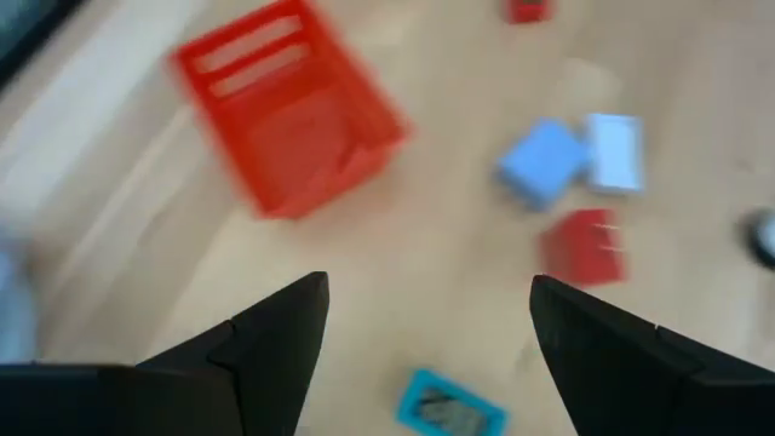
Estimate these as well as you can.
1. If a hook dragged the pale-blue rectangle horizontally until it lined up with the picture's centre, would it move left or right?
Left.
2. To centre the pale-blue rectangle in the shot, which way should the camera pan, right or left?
Right.
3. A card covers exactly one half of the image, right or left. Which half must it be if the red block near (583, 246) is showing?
Left.
